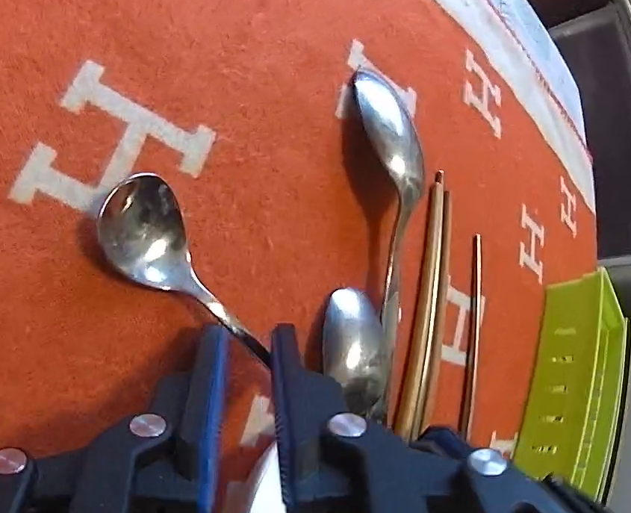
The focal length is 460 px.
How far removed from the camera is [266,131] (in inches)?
5.87

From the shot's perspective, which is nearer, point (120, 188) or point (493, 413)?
point (120, 188)

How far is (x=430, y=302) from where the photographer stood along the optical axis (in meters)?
0.199

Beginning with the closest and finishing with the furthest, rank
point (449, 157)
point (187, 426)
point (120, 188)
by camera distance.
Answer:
1. point (187, 426)
2. point (120, 188)
3. point (449, 157)

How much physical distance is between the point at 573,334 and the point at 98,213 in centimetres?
30.0

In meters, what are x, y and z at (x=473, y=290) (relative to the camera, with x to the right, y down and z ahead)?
(0.084, 0.019, 0.233)

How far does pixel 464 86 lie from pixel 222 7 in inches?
6.55

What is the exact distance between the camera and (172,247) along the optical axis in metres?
0.119

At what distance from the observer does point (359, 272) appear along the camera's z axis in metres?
0.174

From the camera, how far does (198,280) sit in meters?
0.126

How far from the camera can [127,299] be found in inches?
4.48

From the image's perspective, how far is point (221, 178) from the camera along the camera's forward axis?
0.136 m

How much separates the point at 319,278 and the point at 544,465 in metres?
0.215

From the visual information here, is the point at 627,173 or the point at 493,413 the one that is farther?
the point at 627,173

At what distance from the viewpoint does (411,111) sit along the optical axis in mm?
209

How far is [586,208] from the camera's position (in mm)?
432

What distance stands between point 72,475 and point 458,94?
10.02 inches

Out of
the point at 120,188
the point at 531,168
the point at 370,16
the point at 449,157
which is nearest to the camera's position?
the point at 120,188

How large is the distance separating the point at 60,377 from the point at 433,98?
0.210 m

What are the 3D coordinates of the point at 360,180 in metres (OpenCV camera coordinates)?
(0.018, -0.030, 0.179)

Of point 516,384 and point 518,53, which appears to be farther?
point 518,53

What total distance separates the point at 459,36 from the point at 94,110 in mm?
238

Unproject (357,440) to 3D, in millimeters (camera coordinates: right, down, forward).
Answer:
(8, 33, 77)
